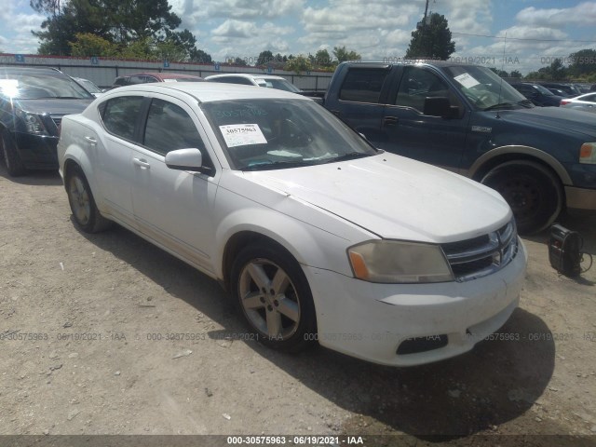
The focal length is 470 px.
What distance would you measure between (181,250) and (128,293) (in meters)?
0.62

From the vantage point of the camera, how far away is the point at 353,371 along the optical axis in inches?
113

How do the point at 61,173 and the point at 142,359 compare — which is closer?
the point at 142,359

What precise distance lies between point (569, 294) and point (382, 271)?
242cm

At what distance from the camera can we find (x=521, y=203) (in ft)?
17.0

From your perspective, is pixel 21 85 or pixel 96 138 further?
pixel 21 85

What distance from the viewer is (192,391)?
2.67 m

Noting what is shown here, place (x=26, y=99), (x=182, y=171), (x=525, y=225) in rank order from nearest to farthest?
(x=182, y=171) < (x=525, y=225) < (x=26, y=99)

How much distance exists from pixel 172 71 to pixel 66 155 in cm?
2311

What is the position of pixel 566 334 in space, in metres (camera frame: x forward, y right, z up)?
(3.37, 1.93, -0.80)

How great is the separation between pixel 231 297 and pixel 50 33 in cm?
5245

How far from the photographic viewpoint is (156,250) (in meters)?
4.60

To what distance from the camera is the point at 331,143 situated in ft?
12.3

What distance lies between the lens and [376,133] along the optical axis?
6.19 meters

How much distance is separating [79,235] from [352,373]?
3.43m

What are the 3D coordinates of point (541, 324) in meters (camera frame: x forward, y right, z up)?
(3.48, 1.80, -0.75)

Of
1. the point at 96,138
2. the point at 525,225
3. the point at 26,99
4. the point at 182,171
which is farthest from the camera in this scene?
the point at 26,99

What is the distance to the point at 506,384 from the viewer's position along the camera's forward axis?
2809mm

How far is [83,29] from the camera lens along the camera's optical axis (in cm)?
4569

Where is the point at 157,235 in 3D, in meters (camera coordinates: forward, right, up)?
(3.74, -1.12, -0.09)

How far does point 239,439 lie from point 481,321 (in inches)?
56.9

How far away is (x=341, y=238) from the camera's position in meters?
2.47

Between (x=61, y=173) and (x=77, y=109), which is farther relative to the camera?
(x=77, y=109)
